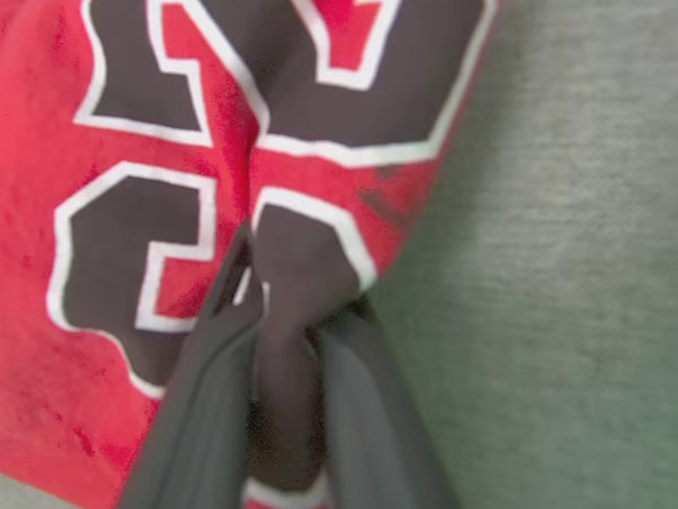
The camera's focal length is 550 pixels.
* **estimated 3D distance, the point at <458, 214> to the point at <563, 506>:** 55 mm
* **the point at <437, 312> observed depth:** 109 mm
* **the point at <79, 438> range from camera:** 136 mm
